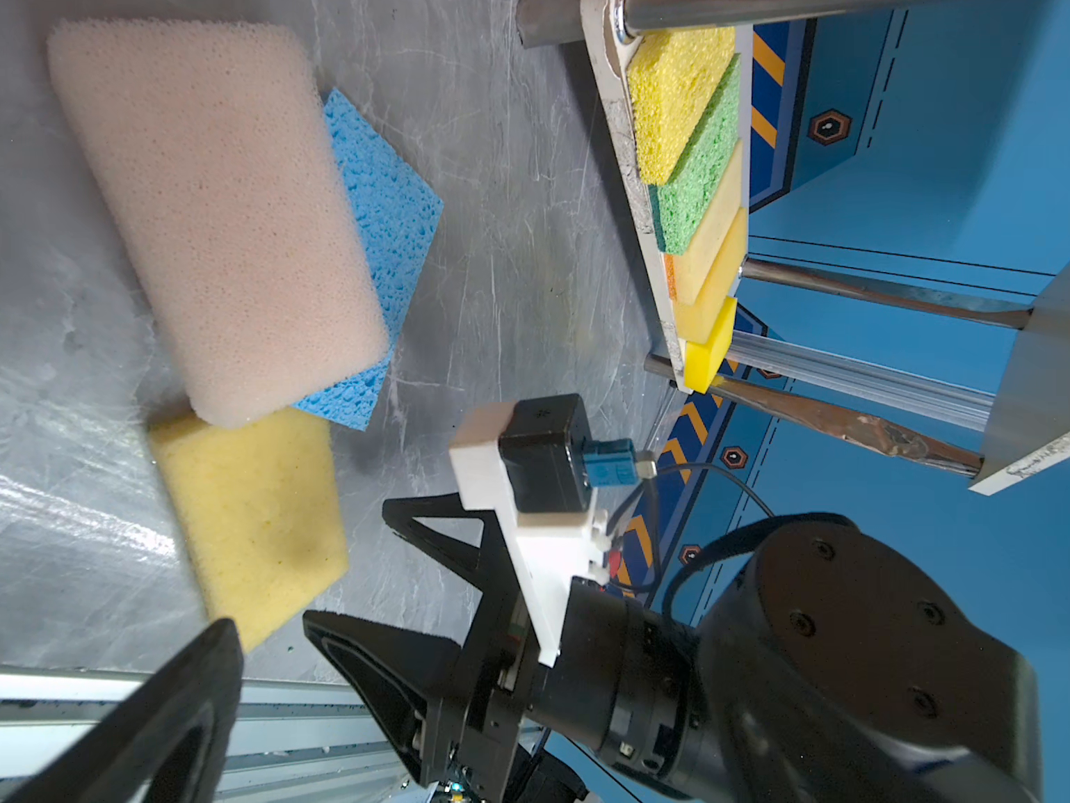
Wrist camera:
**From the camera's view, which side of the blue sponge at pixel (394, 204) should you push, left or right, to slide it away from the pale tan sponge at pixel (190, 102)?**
left

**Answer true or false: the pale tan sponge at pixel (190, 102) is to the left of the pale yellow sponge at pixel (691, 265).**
true

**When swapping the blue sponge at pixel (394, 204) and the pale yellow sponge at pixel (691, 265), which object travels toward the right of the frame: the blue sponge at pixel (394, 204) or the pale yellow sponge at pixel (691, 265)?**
the blue sponge

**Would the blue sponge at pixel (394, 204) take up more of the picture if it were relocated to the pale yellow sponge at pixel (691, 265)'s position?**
no

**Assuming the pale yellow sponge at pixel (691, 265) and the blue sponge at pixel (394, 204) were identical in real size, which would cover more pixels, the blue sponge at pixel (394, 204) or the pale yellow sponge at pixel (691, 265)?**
the blue sponge

